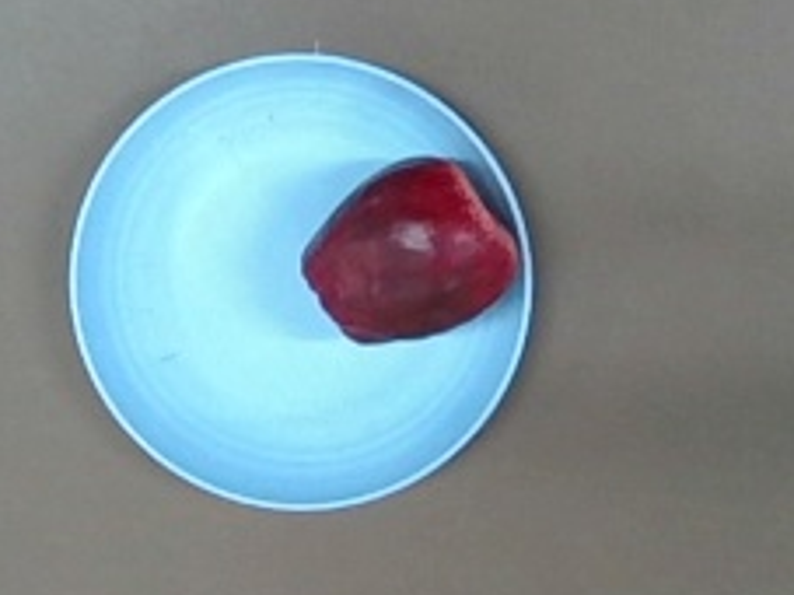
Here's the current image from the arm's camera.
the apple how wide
The apple is roughly 7.8 cm across.
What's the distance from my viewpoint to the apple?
The range from the camera to the apple is 53.5 cm.
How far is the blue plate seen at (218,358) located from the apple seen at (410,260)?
The segment joining the blue plate seen at (218,358) and the apple seen at (410,260) has a length of 11.8 cm.
